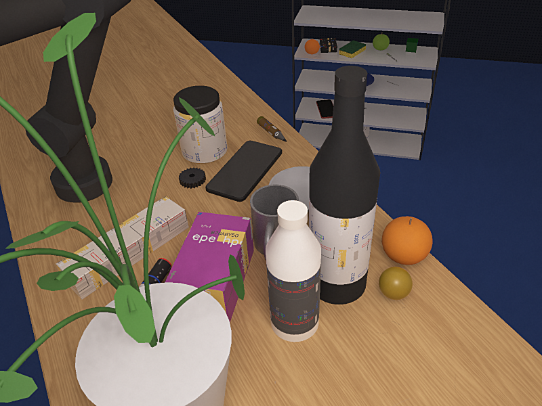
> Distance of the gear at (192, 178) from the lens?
about 83 cm
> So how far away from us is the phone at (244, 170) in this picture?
about 85 cm
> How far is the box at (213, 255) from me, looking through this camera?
about 63 cm
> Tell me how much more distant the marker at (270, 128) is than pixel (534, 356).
about 35 cm
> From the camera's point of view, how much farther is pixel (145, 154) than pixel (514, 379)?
about 35 cm
